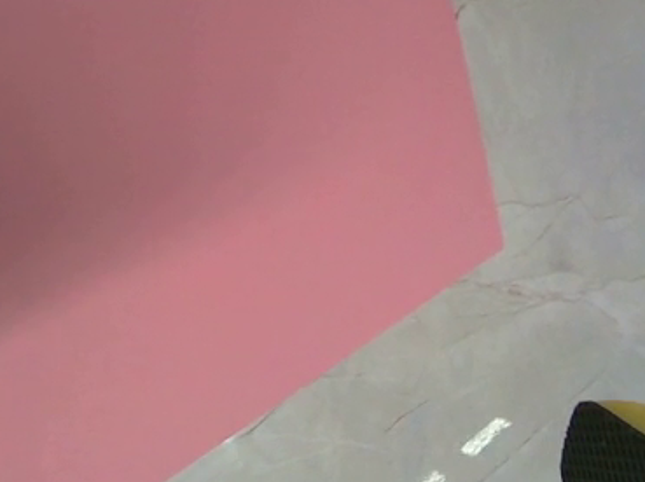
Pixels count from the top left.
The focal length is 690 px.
In the wrist image, what vertical offset does the pink paper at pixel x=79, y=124 have from the end effector's pointing axis?
up: 2.0 cm
Would lining up on the pink paper mean heading right?
nope
Along the approach vector, what's the offset from the TCP to the pink paper?
6.4 cm
